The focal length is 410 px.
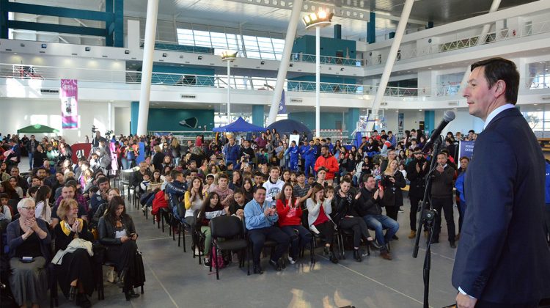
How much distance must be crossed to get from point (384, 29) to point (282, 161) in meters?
33.2

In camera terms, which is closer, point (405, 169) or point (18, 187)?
point (18, 187)

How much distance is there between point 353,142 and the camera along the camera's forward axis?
891 inches

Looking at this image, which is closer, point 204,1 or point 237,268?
point 237,268

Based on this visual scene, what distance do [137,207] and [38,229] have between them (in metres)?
6.64

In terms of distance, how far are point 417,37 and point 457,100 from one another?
7.41 metres

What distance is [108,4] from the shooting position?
30484 mm

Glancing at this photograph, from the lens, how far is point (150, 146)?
1736 centimetres

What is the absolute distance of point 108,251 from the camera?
5.11 meters

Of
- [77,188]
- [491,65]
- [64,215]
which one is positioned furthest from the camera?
[77,188]

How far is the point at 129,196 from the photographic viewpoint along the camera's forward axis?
39.9ft

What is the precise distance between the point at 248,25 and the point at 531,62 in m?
24.6

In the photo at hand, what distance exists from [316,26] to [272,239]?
1294cm

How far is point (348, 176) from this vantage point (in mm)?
7137

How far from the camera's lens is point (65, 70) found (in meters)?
28.4

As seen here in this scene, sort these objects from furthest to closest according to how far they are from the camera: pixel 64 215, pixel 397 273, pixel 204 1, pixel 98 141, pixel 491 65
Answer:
pixel 204 1 → pixel 98 141 → pixel 397 273 → pixel 64 215 → pixel 491 65

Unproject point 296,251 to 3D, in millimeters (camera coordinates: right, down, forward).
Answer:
(335, 1506, 6328)

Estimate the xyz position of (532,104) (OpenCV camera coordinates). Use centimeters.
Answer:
(1682, -323, 2664)

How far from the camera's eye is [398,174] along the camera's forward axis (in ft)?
25.5

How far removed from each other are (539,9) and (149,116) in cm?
2827

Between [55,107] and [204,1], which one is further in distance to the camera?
[204,1]

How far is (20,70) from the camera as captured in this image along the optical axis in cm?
2347

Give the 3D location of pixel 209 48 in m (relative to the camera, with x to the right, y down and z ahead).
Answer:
(-5.57, -8.93, 34.66)
